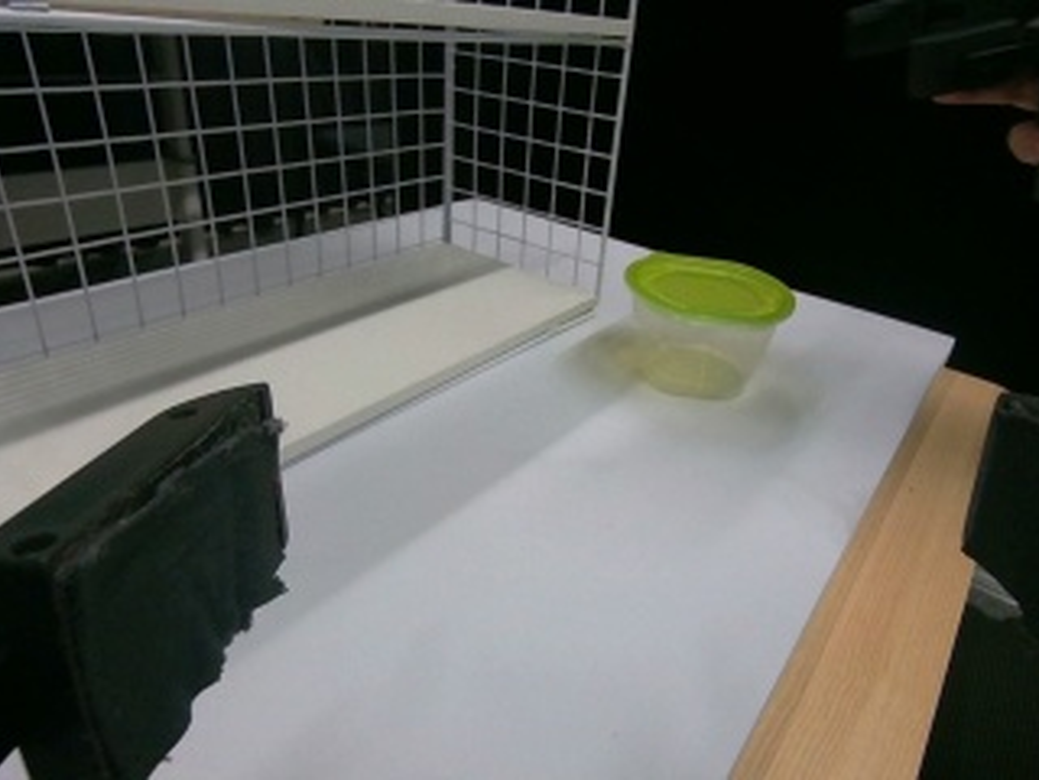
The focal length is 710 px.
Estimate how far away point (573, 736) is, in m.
0.228
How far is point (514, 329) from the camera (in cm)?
46.2
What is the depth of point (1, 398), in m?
0.333
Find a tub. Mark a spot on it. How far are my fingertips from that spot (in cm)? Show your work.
Where the fingertips would meet: pixel (618, 437), depth: about 11.4 cm
Tub: pixel (709, 320), depth: about 39.2 cm
Ahead = object depth - fingertip depth = 39.2 - 11.4 = 27.8 cm
Right of the fingertips: about 7.4 cm
Down from the fingertips: about -4.7 cm
Distance = sqrt(ahead^2 + right^2 + down^2) = sqrt(27.8^2 + 7.4^2 + (-4.7)^2) = 29.1 cm
